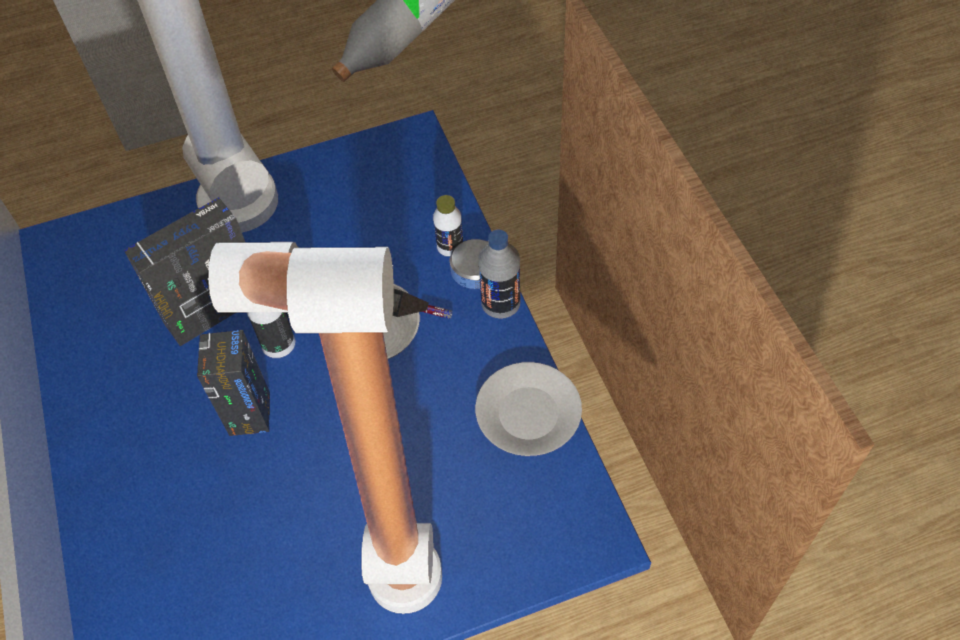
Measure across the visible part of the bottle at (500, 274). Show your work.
Physical size ~ 6.2 cm
Endpoints: (479, 274), (519, 274)
Size in the image = 519 - 479 = 40 px
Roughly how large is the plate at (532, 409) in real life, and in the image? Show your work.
Physical size ~ 16.0 cm
Endpoints: (476, 409), (581, 409)
Size in the image = 581 - 476 = 105 px
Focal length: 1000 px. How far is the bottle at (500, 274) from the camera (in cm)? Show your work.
Distance from the camera = focal length * physical size / size in the image = 1000 * 6.2 / 40 = 155.0 cm
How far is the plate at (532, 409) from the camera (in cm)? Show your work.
Distance from the camera = focal length * physical size / size in the image = 1000 * 16.0 / 105 = 152.4 cm
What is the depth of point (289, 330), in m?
1.591
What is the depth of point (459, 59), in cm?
306.6
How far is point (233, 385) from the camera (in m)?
1.417
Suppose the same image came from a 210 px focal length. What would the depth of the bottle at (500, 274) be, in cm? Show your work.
Distance from the camera = focal length * physical size / size in the image = 210 * 6.2 / 40 = 32.5 cm
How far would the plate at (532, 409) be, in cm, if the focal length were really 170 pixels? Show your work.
Distance from the camera = focal length * physical size / size in the image = 170 * 16.0 / 105 = 25.9 cm
